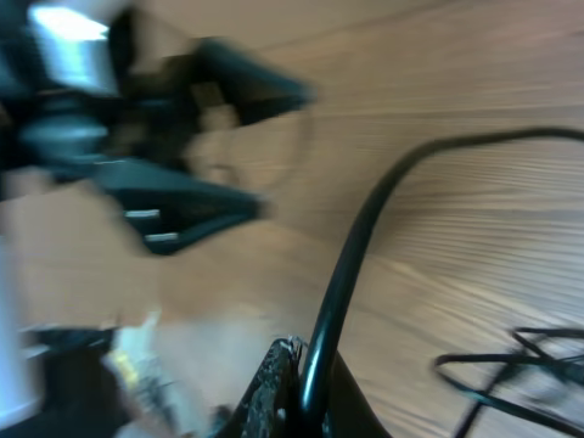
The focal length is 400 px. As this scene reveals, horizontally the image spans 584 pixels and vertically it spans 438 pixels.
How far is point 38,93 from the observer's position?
24.9cm

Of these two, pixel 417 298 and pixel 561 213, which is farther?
pixel 417 298

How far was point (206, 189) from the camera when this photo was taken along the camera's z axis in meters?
0.202

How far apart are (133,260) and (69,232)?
0.539 ft

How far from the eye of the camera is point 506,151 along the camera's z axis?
44.6cm

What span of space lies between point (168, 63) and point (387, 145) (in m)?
0.400

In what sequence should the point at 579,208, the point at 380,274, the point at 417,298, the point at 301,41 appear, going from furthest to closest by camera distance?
1. the point at 301,41
2. the point at 380,274
3. the point at 417,298
4. the point at 579,208

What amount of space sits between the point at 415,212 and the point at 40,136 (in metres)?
0.426

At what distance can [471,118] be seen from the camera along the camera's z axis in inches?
19.23

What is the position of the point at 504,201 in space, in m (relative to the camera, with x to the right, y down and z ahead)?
(0.244, -0.020, 0.438)

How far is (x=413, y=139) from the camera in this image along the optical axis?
551 mm

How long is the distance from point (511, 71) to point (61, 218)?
0.967 meters

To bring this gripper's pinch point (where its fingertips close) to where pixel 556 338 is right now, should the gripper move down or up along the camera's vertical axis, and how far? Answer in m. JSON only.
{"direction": "down", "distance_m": 0.084}

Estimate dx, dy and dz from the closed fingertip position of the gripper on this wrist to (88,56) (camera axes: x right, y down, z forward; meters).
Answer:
(-0.106, -0.115, 0.105)

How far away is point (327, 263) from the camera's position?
632 millimetres

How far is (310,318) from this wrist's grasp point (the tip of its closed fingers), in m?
0.559

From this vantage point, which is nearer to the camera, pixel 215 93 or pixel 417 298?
pixel 215 93

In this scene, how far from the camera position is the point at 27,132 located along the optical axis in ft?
0.846

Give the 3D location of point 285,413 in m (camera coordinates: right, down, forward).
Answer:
(-0.001, 0.031, 0.063)

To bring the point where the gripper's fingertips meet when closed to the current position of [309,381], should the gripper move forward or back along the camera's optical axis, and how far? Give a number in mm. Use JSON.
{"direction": "back", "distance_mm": 22}

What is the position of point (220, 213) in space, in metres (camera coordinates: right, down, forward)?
(-0.038, -0.003, 0.218)

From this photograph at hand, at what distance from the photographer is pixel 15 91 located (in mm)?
246

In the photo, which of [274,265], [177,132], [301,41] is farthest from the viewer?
[301,41]

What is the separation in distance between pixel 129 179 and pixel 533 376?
414 millimetres

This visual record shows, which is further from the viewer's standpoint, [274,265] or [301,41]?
[301,41]

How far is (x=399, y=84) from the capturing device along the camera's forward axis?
589 mm

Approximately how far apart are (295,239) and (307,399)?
63.7cm
